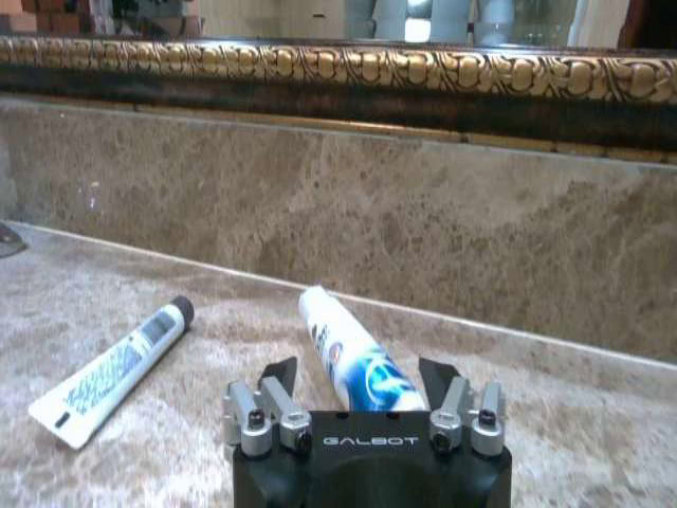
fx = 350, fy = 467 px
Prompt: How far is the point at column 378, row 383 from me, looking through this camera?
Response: 19.7 centimeters

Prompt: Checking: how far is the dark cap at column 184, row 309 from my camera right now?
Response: 28.9 centimeters

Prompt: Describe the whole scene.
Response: Two tubes lie on a mottled brown and grey stone counter, one white with a dark cap on the left and one blue and white near the gripper's fingers. Behind them is a brown stone backsplash, with the ornate gold and dark frame of a mirror above it. A black gripper marked GALBOT reaches in from the bottom of the view.

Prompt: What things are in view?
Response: Two tubes, a robot gripper, a stone counter, an ornate framed mirror

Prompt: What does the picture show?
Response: A black robot gripper is positioned at a blue-and-white tube on a stone countertop, with another tube lying to the left.

